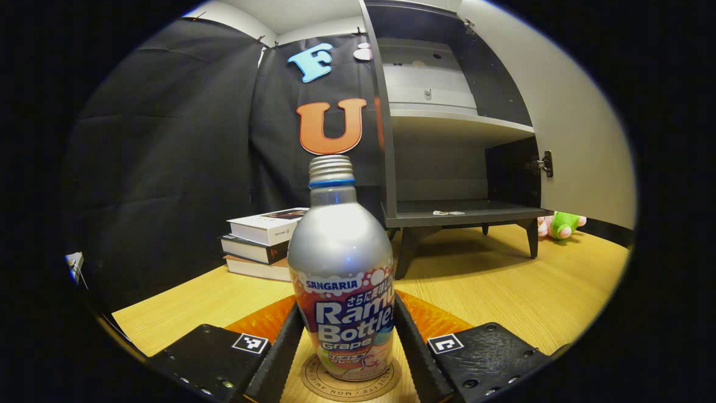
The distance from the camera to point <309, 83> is 38.9 cm.
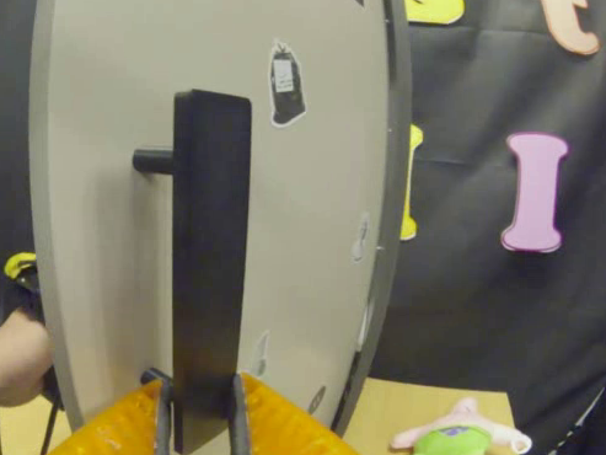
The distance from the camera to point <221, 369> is 13.2 cm.
